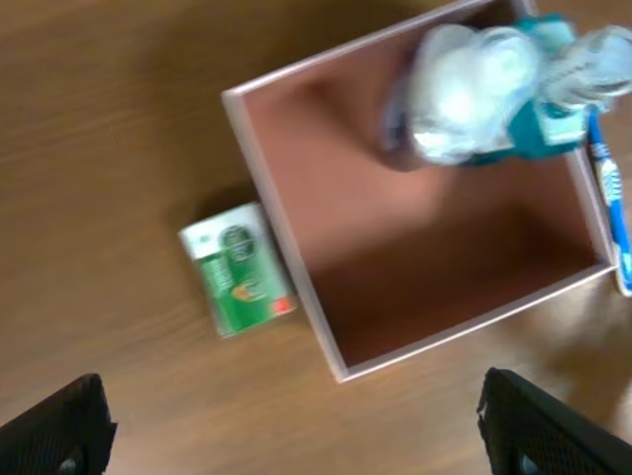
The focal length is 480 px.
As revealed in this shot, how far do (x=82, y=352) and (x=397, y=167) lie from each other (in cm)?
28.9

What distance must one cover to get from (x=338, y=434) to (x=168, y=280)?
187 millimetres

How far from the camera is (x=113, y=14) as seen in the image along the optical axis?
355mm

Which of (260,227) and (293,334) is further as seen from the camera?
(293,334)

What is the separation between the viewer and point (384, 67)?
372 mm

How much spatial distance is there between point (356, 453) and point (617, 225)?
0.28 metres

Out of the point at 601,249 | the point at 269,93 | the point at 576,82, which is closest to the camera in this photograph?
the point at 576,82

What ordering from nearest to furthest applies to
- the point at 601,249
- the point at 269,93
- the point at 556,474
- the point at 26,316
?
the point at 556,474
the point at 601,249
the point at 269,93
the point at 26,316

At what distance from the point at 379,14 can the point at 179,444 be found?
37.8 centimetres

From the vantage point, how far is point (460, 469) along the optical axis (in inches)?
16.35

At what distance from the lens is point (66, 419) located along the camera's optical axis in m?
0.08

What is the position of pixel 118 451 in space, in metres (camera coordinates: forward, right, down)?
(0.387, -0.160, 0.173)

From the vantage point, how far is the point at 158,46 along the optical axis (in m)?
0.36

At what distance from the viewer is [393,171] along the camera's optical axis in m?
0.38

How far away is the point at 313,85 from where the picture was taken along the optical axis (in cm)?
36.9

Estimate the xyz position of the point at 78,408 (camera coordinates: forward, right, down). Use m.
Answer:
(0.082, -0.041, 0.029)

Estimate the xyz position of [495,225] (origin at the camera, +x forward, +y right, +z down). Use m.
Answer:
(0.395, 0.146, -0.010)

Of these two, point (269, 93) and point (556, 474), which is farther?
point (269, 93)

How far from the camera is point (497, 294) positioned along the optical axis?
348 millimetres

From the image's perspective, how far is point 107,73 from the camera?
358mm

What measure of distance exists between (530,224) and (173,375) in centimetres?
31.3

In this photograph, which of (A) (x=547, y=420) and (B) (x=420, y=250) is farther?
(B) (x=420, y=250)

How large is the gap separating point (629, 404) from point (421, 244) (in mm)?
234
